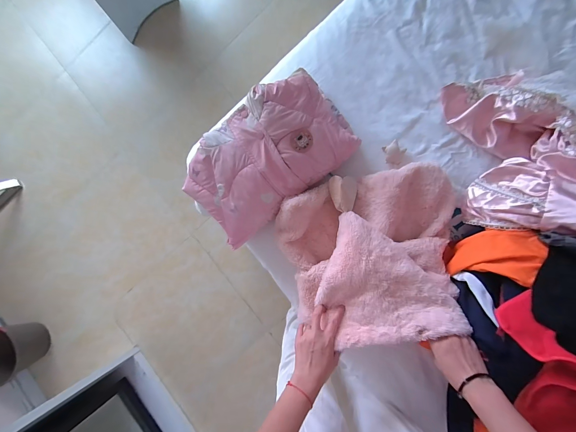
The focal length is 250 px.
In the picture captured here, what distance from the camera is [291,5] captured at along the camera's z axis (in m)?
1.194

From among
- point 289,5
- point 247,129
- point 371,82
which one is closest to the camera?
point 247,129

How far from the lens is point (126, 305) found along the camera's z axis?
4.228 ft

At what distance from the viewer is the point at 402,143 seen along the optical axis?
0.615 meters

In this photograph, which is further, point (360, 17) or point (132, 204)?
point (132, 204)

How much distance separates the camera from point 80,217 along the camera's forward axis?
1337 millimetres

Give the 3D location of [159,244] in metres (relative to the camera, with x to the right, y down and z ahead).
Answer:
(-0.617, 0.138, 1.210)

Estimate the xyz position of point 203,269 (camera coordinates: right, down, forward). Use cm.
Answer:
(-42.6, 26.9, 126.4)

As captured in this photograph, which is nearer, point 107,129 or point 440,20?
point 440,20

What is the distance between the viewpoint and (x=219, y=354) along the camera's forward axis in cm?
125.1

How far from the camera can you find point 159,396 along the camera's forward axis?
120.6 cm

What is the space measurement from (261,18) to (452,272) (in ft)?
4.395

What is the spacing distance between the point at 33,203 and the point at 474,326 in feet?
6.242

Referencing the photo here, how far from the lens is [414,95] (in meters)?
0.614

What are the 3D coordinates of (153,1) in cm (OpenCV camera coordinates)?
(-61.1, -97.6, 114.7)

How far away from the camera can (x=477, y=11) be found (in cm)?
59.4

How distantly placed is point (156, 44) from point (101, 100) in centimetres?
39.5

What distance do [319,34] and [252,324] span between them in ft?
3.870

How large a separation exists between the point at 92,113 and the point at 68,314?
103.0 cm

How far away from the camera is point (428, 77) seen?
1.999 ft

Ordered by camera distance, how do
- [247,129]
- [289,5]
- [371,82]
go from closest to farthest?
[247,129] → [371,82] → [289,5]

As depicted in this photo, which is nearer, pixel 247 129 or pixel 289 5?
pixel 247 129

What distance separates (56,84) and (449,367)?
1.903 m
